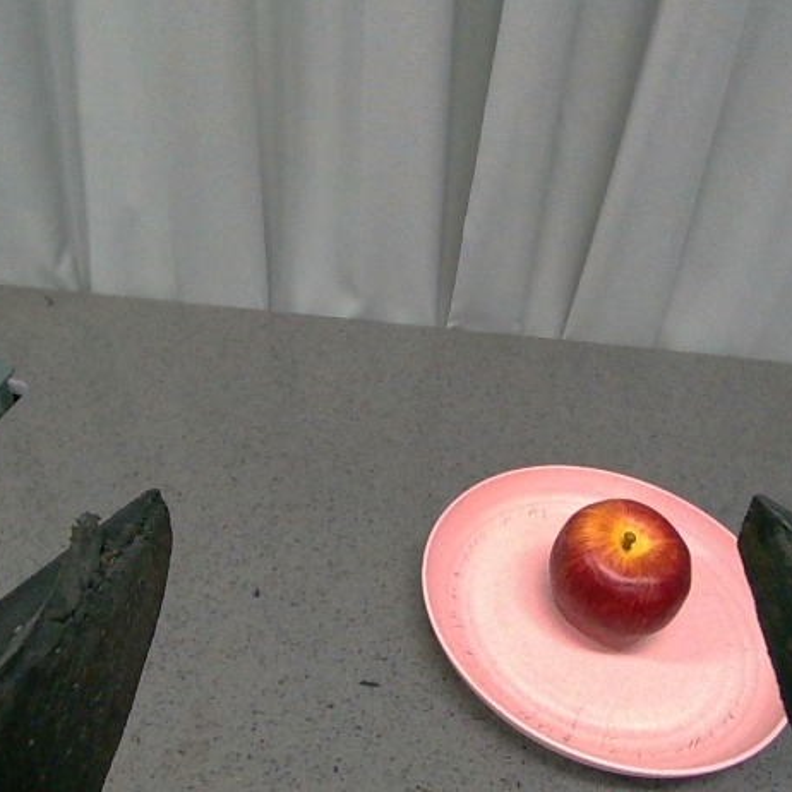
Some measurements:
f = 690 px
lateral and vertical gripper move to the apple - right by 12 cm / down by 21 cm
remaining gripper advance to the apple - 21 cm
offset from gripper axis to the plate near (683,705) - right by 16 cm / down by 28 cm
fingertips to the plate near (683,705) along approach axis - 16 cm
